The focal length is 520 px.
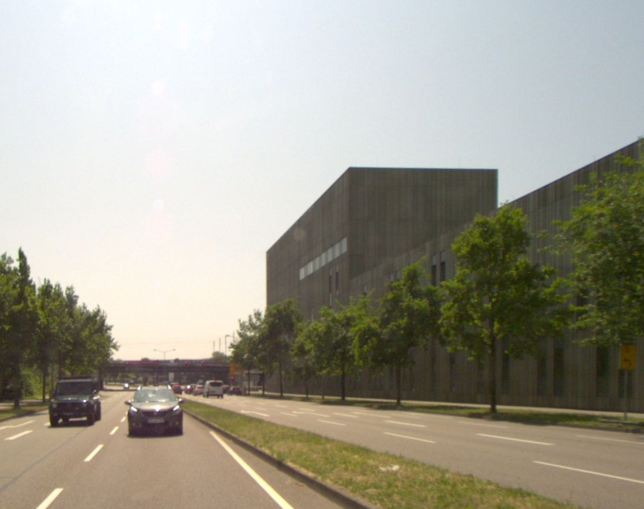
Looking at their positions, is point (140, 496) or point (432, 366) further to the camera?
point (432, 366)

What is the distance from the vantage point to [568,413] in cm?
2932

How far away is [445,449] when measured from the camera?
1335cm

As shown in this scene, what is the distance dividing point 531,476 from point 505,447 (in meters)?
4.90

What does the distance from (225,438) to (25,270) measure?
2430 cm

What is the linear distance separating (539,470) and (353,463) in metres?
3.72

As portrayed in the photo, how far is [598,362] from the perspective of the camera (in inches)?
1316

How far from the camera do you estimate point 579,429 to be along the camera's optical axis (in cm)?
2240

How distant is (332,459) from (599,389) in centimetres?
2796

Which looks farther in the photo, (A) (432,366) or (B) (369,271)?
(B) (369,271)

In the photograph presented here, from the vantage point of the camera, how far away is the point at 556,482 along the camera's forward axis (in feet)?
30.7

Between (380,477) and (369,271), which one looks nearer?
(380,477)

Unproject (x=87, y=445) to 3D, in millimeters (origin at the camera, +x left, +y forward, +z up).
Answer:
(6355, 12827, -5049)

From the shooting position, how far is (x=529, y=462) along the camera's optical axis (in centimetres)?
1167

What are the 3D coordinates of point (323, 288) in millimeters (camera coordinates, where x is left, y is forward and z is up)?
(481, 74765, -4531)

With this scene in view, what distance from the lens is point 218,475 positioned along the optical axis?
28.5 ft

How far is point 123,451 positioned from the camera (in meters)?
11.7

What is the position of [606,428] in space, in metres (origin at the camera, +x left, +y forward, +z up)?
(-9.59, 21.53, -6.37)

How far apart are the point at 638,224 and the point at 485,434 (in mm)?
8573

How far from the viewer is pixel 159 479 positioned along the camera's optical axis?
8.18 metres

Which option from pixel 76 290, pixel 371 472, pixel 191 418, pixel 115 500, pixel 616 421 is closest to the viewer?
pixel 115 500

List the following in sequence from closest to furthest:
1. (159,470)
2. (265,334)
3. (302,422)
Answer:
(159,470)
(302,422)
(265,334)

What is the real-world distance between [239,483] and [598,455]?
9219 millimetres
